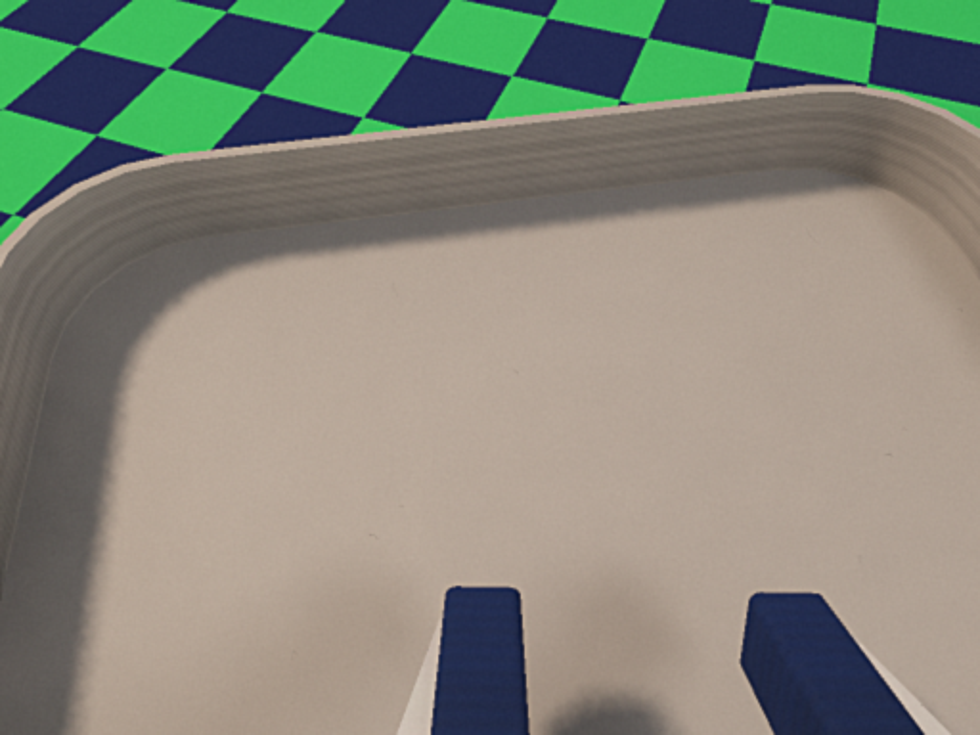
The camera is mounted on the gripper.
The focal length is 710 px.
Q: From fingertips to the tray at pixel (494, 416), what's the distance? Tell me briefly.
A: Straight-line range from the fingertips to the tray: 1.9 in.
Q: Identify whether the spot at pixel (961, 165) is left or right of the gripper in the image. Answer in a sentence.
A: To center on the spot at pixel (961, 165), the arm must translate right.
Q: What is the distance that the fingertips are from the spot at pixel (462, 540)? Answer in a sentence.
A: The gap from the gripper tips to the spot at pixel (462, 540) is around 1.3 in.
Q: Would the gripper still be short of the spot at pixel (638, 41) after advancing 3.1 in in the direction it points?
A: yes
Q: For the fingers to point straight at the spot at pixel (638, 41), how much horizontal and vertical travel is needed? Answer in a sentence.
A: The sideways and vertical offset from the gripper's axis to the spot at pixel (638, 41) is 0.9 in to the right and 3.3 in up.
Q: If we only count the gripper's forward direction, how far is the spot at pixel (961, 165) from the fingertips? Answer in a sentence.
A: The approach depth from the fingertips to the spot at pixel (961, 165) is about 2.8 in.
